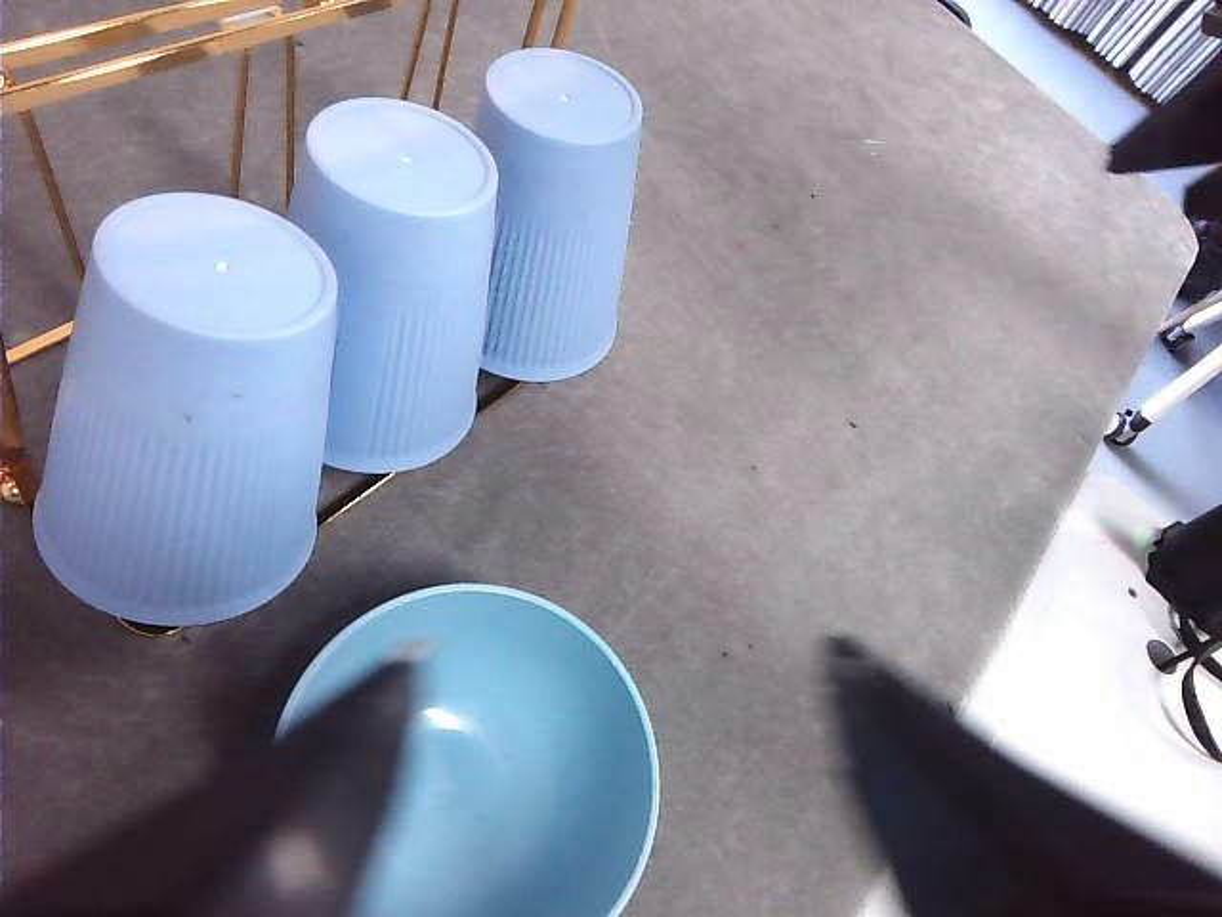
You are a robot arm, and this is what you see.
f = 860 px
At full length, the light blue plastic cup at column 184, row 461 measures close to 0.13 m.
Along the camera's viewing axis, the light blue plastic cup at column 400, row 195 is 0.26 m out.
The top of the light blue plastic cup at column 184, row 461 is 0.15 m above the table.
